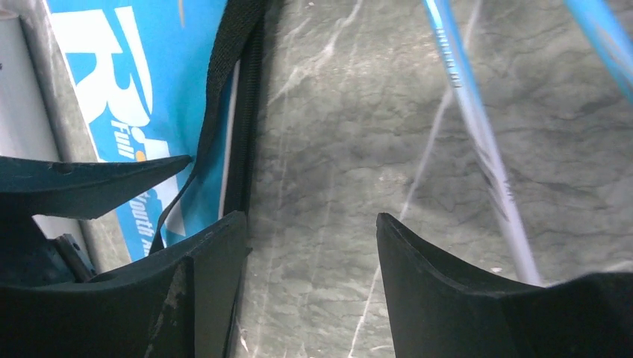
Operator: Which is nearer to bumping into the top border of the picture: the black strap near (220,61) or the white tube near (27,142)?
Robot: the black strap
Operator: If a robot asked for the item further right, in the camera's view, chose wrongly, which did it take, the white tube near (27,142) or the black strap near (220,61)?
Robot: the white tube
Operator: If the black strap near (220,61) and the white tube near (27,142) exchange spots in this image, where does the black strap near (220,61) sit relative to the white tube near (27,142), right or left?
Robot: left
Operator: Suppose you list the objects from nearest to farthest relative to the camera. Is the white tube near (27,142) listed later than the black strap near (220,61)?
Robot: yes
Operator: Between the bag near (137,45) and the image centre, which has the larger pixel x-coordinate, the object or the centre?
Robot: the centre
